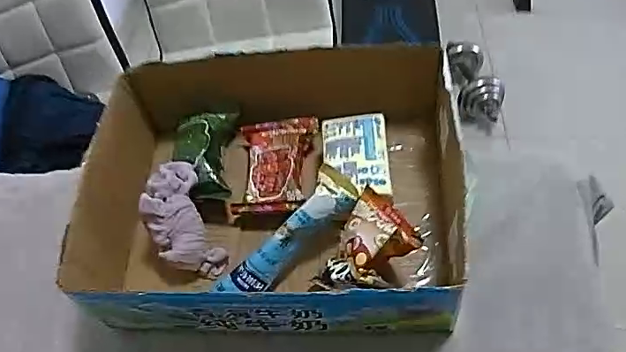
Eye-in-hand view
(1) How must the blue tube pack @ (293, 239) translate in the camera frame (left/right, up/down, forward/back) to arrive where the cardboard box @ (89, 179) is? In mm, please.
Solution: Left 198 mm, up 54 mm, forward 2 mm
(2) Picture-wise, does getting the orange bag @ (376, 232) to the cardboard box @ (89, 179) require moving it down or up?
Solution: Up
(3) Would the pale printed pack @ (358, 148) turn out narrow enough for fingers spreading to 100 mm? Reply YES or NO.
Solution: YES
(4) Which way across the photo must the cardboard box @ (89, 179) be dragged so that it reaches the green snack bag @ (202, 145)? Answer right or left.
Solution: Right
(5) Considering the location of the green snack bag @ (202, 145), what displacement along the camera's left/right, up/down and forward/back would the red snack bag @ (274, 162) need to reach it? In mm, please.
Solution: Left 74 mm, up 18 mm, back 4 mm
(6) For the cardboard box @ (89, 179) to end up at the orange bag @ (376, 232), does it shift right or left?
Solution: Right
